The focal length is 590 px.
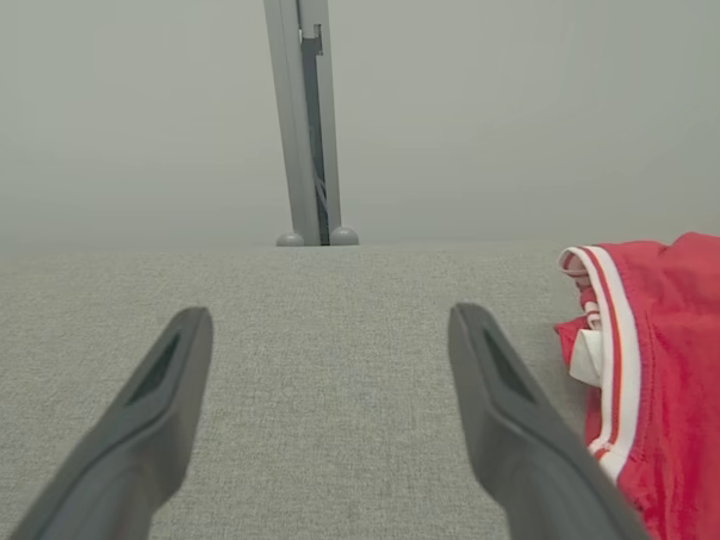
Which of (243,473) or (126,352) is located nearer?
(243,473)

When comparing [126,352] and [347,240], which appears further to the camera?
[347,240]

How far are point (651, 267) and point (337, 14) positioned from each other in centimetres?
49.9

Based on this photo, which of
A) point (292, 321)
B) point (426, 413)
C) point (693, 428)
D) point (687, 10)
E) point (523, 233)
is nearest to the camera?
point (693, 428)

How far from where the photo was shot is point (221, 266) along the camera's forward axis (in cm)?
46.3

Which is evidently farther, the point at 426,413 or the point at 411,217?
the point at 411,217

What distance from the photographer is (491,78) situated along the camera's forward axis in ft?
2.293

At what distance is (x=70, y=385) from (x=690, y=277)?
1.108 feet

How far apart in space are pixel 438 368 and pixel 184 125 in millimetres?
532

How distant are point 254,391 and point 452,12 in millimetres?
521

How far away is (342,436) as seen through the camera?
29.5cm

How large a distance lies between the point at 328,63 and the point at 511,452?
677 mm

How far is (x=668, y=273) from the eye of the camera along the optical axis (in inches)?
11.91

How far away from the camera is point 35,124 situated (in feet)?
2.399

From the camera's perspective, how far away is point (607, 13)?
26.06 inches

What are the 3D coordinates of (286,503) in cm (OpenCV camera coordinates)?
(-3.4, 10.4, 26.2)

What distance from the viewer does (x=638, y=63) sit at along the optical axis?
2.249 ft

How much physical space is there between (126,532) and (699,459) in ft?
0.777

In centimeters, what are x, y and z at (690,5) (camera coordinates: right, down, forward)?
(35.8, -28.8, 65.5)

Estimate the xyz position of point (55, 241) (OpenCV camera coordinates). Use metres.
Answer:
(-0.436, -0.042, 0.810)

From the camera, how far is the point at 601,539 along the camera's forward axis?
0.068m

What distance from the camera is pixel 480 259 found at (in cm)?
46.1

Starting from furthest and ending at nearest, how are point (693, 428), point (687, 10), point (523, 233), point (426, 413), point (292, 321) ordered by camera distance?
point (523, 233)
point (687, 10)
point (292, 321)
point (426, 413)
point (693, 428)
